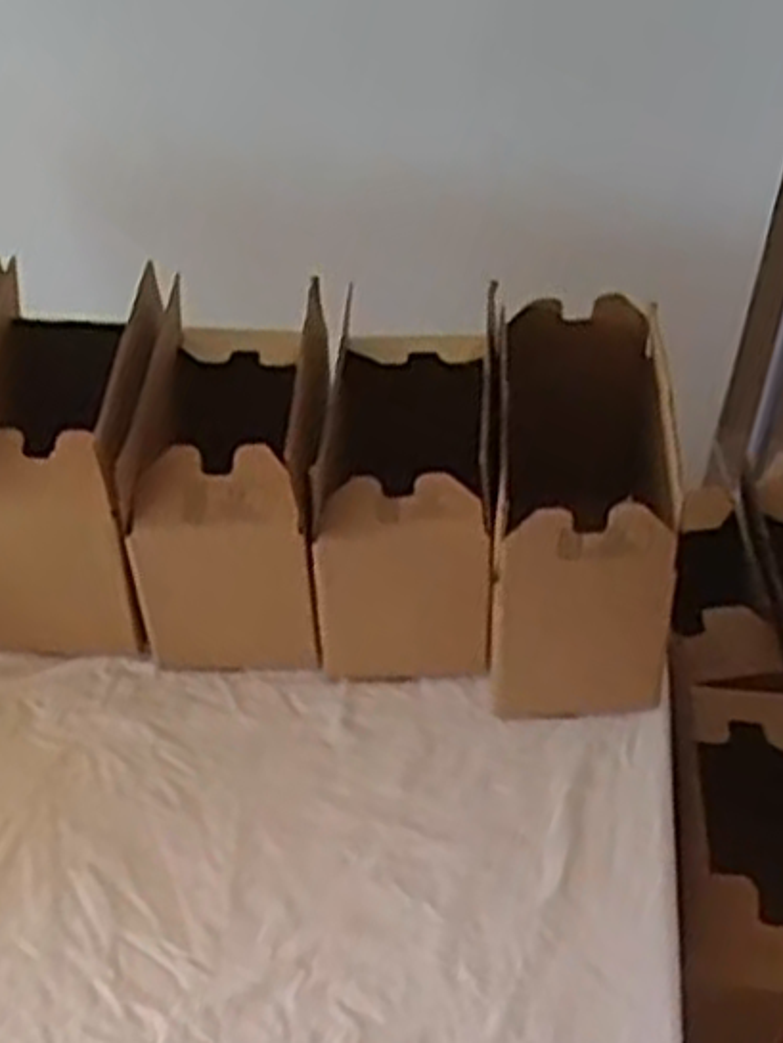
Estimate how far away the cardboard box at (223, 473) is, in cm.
85.7
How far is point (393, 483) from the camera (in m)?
0.800
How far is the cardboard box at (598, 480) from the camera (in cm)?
81.5
